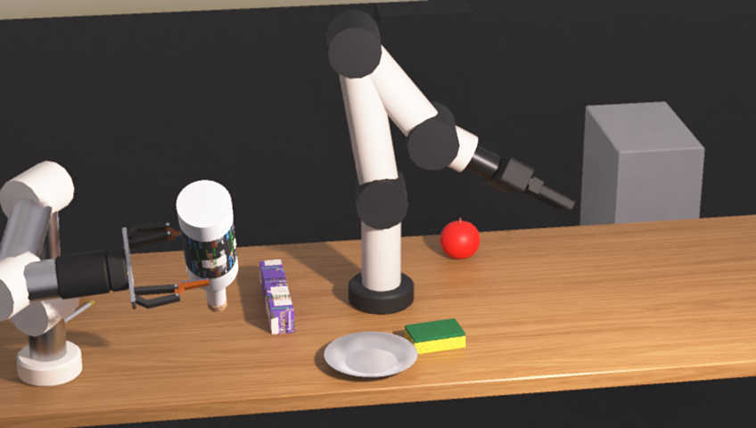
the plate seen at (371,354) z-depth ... 2.80 m
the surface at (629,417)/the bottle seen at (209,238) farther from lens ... the surface at (629,417)
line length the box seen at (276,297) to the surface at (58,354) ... 0.39 m
